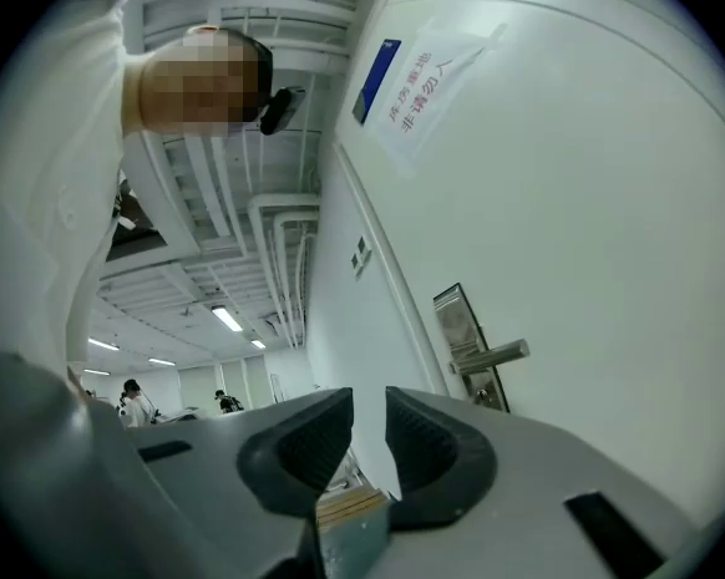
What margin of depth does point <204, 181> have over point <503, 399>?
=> 82.3 cm
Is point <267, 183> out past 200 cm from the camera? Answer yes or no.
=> no
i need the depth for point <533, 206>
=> 18.8 cm
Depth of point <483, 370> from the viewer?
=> 29.3 cm
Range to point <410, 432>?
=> 7.6 cm
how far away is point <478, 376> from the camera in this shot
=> 30.2 cm
